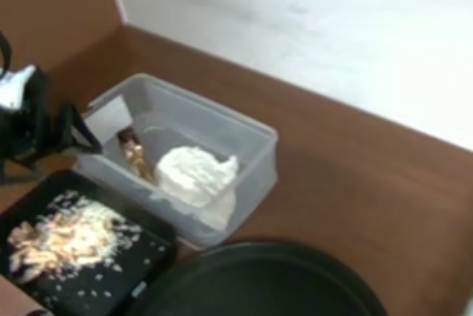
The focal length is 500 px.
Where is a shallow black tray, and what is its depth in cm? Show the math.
Position in the image: (83, 298)
Edge pixels: (34, 298), (114, 192)
Size in pixels = √((114 − 34)² + (298 − 192)²) = 133 px
Physical size ≈ 19.6 cm
Depth = focal length × physical size ÷ size in pixels = 500 × 19.6 ÷ 133 = 73.7 cm
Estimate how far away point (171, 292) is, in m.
0.682
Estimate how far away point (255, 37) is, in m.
0.994
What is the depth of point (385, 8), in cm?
78.0
